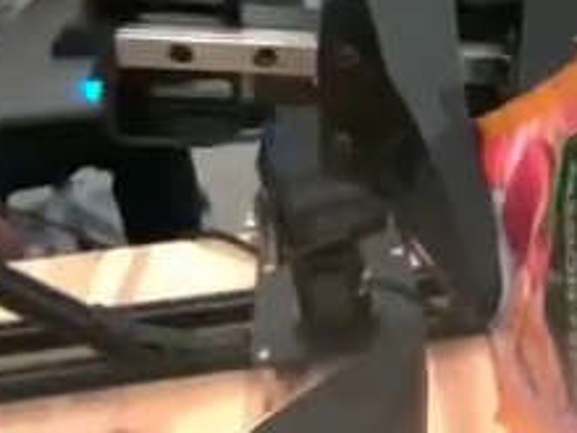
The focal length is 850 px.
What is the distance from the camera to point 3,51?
1.108 metres

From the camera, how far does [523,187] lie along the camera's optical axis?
5.65 inches

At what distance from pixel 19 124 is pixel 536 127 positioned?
0.878 m

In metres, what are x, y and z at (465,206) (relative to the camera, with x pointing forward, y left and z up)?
(0.164, -0.035, 0.002)

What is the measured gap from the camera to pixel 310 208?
22.74 inches

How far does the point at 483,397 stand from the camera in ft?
1.917

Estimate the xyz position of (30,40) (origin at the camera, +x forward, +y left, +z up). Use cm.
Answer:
(113.0, 29.9, 21.3)

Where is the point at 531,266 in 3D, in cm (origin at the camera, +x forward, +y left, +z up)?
(13.9, -4.1, -0.8)

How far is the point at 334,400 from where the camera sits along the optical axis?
0.269 ft

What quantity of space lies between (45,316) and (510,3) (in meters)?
0.496

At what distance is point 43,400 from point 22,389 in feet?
0.057

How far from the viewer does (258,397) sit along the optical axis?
631 mm

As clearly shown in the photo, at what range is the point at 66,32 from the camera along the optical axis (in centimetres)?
109.5

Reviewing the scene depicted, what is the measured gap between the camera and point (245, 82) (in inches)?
9.05

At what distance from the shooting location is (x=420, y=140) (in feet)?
0.580
